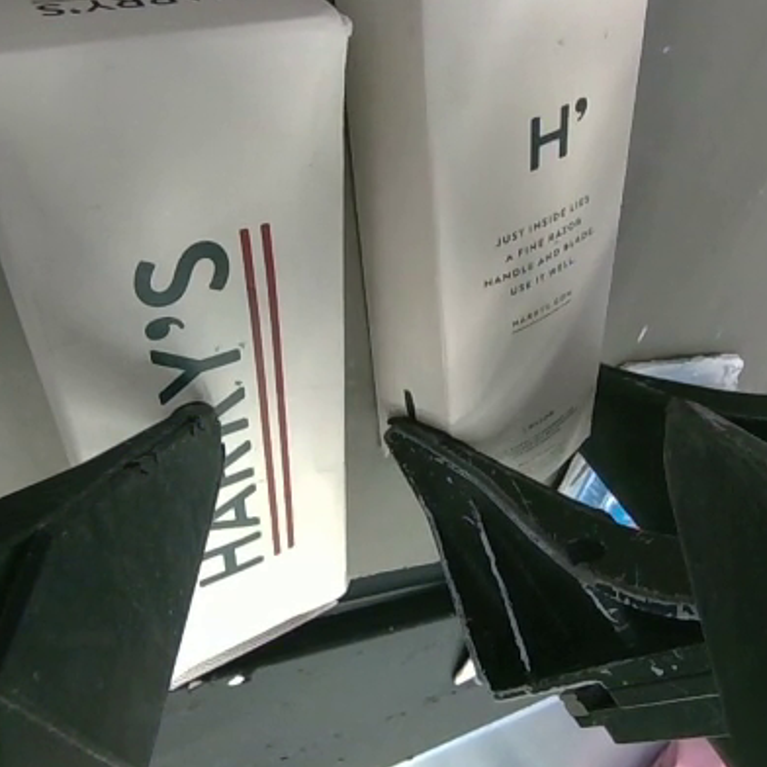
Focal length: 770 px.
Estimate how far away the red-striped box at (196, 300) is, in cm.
13.3
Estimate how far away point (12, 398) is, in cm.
16.4
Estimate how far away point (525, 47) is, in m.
0.144
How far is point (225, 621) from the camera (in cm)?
19.5
